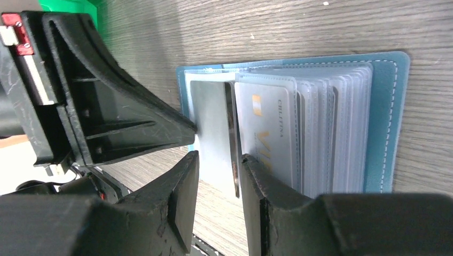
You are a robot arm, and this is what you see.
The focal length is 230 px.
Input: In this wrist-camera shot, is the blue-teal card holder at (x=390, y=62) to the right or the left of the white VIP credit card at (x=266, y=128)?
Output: right
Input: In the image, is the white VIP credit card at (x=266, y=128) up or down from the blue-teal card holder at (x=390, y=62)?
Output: down
